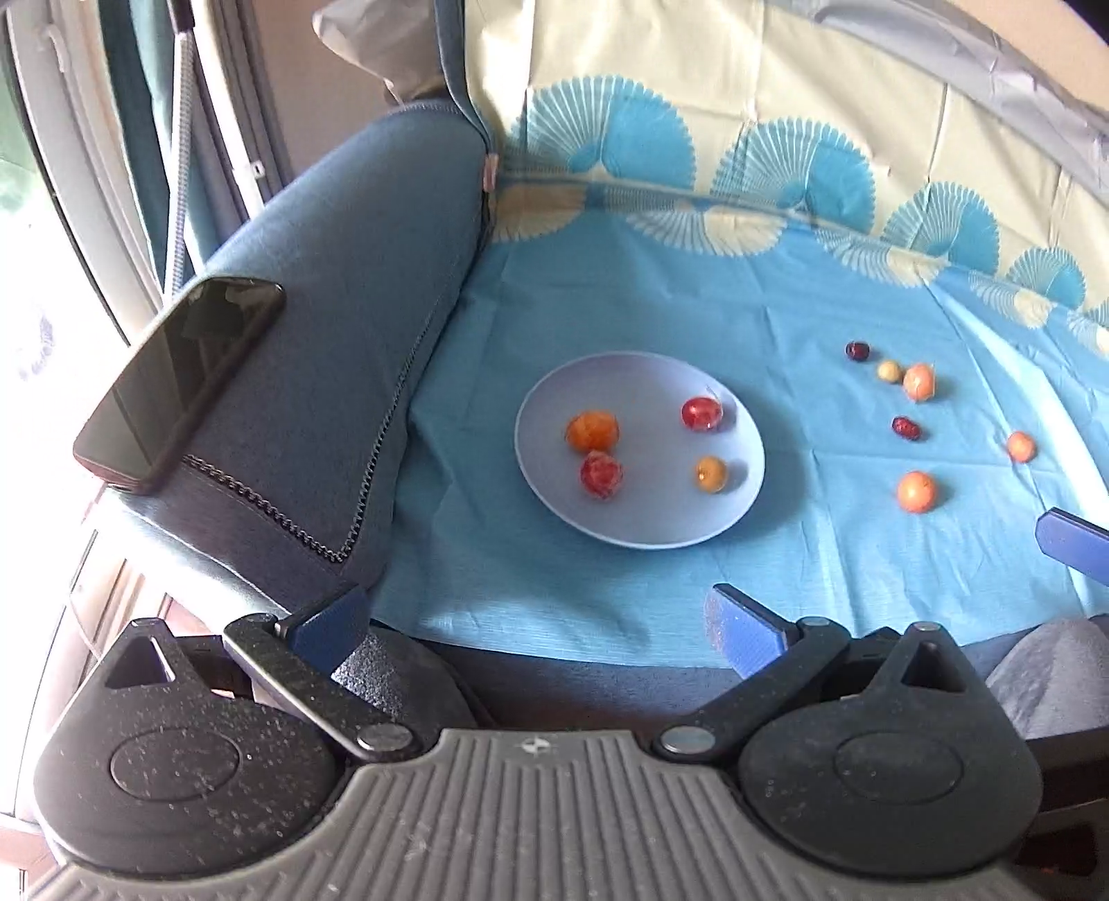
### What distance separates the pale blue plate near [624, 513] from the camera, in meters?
Its depth is about 0.370 meters.

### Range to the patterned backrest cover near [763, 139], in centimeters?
I'd say 57.0 centimeters.

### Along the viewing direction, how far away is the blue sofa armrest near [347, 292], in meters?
The blue sofa armrest near [347, 292] sits about 0.344 meters away.

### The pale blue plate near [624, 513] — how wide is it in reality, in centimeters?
My estimate is 19.7 centimeters.

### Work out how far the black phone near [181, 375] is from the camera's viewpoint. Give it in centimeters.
I'd estimate 23.8 centimeters.

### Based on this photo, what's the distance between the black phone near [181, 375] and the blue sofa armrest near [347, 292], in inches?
I get 5.7 inches.

